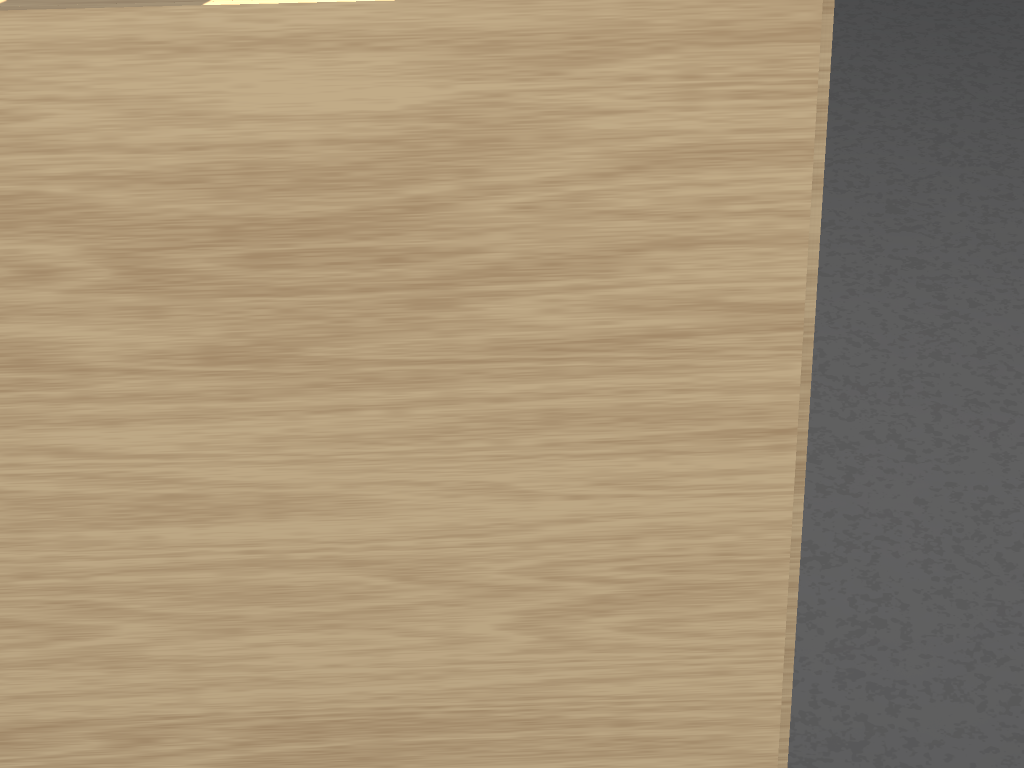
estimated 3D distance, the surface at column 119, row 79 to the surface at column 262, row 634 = 11.6 inches
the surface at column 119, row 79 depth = 41.5 inches
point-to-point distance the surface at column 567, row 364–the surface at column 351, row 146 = 5.7 inches
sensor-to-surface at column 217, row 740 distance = 48.8 inches
